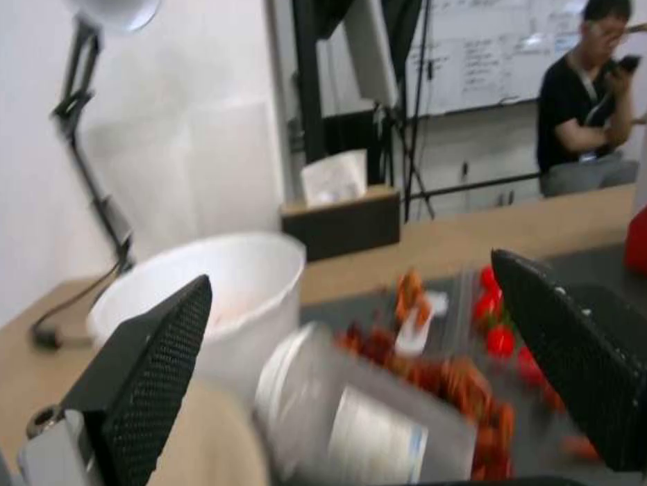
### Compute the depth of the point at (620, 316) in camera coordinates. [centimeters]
7.7

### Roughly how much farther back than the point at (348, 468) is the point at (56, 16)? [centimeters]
38.4

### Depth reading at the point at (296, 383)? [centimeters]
24.2

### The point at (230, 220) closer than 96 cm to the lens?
yep

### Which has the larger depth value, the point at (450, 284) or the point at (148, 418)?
point at (450, 284)

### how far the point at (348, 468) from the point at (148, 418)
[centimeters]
16.9

